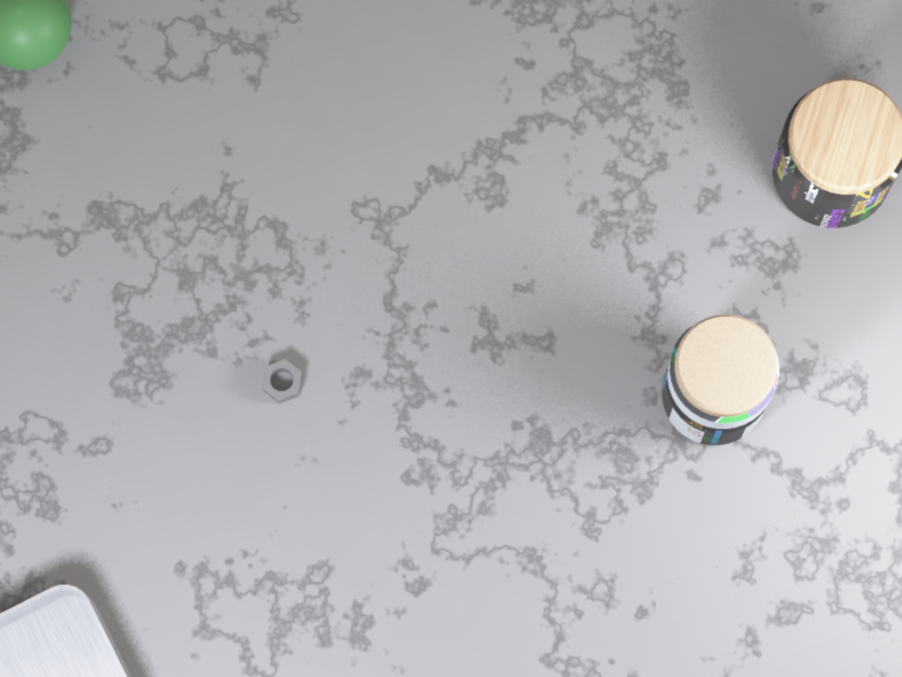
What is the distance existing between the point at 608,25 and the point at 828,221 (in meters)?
0.21

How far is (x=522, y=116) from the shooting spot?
85.26 inches

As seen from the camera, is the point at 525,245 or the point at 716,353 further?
the point at 525,245

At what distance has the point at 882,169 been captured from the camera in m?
2.05

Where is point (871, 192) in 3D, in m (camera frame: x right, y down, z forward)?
(0.284, -0.099, 2.065)

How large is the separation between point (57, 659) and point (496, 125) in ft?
1.58

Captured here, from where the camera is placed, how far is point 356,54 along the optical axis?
7.139ft

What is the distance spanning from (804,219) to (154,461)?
0.48m

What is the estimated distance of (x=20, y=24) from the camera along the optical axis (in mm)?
2115

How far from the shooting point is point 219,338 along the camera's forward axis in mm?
2136

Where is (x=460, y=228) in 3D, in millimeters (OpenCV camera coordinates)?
(7, -77, 2150)

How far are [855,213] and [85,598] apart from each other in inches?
23.16

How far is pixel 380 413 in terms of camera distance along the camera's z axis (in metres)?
2.12

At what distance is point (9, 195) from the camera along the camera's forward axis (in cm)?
215.8

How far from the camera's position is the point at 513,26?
2179mm
